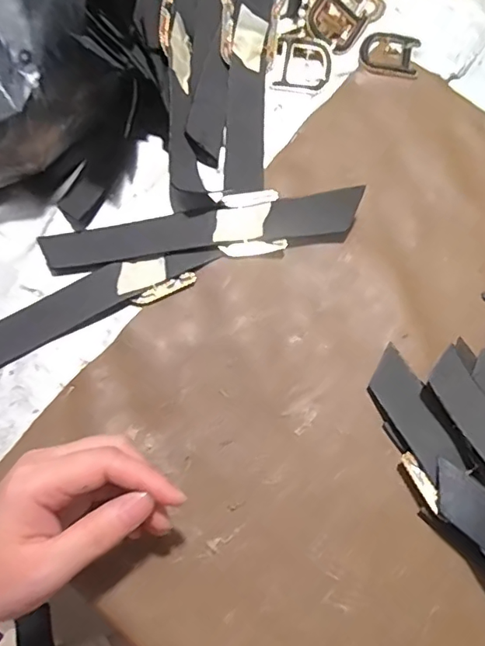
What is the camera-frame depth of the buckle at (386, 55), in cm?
42.7
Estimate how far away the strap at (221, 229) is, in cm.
36.3
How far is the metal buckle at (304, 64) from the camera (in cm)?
42.0
